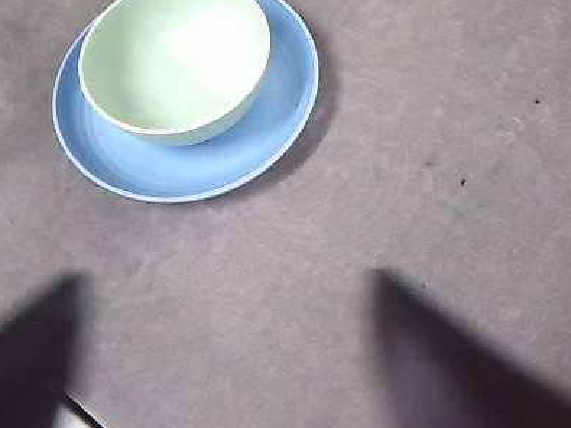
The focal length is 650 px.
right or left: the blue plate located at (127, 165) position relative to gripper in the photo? left
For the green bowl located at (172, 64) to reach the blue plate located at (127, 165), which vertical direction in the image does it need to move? down
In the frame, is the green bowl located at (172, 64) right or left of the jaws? left
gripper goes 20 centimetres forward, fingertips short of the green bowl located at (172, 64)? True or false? True.
